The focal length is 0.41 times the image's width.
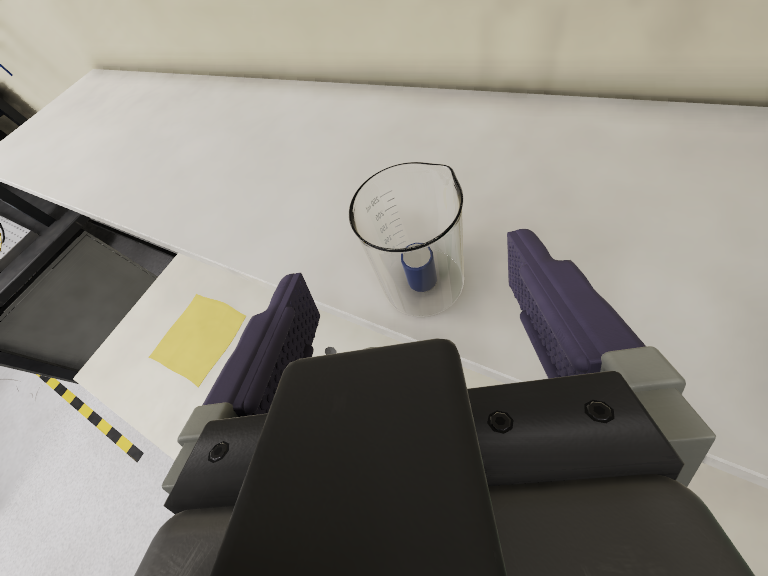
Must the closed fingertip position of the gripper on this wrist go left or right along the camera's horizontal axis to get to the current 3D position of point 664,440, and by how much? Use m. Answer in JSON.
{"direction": "right", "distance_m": 0.037}

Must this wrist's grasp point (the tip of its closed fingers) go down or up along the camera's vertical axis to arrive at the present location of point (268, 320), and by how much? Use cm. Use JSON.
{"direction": "down", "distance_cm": 1.8}

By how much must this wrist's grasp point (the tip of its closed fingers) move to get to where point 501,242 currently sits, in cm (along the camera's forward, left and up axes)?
(12.5, -9.1, 3.4)

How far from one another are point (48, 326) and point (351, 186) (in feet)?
5.453

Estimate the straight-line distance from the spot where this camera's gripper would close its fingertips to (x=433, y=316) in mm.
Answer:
113

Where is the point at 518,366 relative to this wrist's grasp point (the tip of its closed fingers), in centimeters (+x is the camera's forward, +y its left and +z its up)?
(7.3, -8.4, -6.0)

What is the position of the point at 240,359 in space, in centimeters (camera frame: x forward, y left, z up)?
(11.3, 4.9, -2.5)

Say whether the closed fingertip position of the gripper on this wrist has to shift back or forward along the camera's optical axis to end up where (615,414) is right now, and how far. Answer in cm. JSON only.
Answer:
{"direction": "back", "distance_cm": 9.8}

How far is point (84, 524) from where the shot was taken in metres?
1.591

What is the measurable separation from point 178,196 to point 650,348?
1.618 ft

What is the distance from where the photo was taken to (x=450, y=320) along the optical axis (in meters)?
0.259

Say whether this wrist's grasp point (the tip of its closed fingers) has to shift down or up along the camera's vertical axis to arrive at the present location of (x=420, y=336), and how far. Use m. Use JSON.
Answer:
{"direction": "down", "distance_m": 0.043}

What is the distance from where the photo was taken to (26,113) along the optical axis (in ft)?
4.007

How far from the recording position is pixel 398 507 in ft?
0.118

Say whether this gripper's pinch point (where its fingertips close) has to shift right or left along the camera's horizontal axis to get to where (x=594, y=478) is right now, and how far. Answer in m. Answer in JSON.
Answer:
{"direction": "right", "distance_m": 0.025}

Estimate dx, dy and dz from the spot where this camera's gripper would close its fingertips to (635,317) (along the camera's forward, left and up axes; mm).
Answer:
(71, -165, -26)

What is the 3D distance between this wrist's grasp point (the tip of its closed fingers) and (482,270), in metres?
0.137

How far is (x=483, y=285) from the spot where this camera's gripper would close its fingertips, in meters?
0.130

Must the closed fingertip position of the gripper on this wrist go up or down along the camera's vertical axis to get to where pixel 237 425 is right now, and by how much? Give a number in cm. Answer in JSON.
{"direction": "down", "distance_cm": 3.8}

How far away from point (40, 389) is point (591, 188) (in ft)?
9.914
